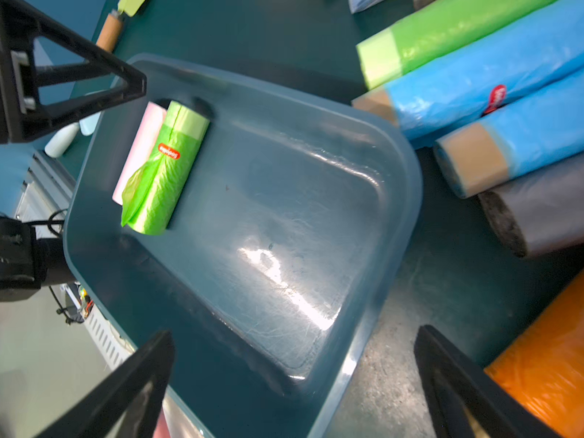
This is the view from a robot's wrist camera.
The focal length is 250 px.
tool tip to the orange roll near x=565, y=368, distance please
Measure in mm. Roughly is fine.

Roughly 156 mm.

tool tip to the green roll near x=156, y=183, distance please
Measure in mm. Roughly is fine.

Roughly 252 mm.

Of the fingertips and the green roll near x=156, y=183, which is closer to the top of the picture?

The green roll near x=156, y=183.

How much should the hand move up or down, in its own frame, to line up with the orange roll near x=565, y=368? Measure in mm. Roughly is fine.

Down 44 mm.

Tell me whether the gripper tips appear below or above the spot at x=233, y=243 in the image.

Below.

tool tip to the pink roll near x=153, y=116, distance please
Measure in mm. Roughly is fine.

Roughly 308 mm.

